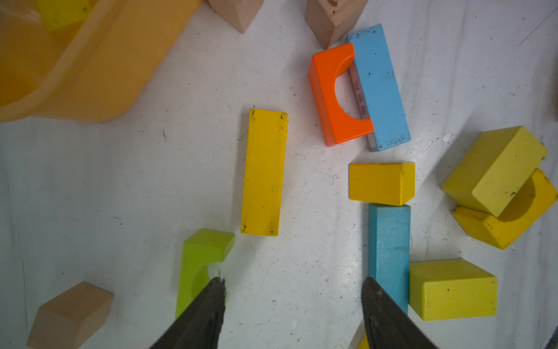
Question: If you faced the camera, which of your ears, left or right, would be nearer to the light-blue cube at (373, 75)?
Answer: left

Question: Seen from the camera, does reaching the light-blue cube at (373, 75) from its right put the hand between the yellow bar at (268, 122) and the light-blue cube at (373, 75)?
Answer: no

